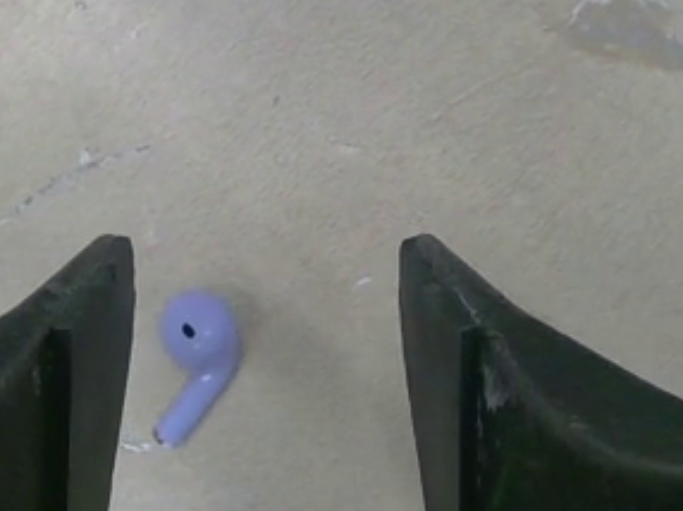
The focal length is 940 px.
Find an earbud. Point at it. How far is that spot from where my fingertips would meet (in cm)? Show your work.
Where the fingertips would meet: pixel (266, 255), depth ≈ 15.0 cm
Earbud: pixel (201, 340), depth ≈ 18.9 cm
Ahead = object depth - fingertip depth = 18.9 - 15.0 = 3.9 cm
Right of the fingertips ≈ -1.3 cm
Down from the fingertips ≈ 2.1 cm
Distance = √(ahead² + right² + down²) = √(3.9² + (-1.3)² + 2.1²) = 4.6 cm
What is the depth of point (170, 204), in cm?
19.9
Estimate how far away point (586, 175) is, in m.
0.19
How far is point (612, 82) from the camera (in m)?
0.19
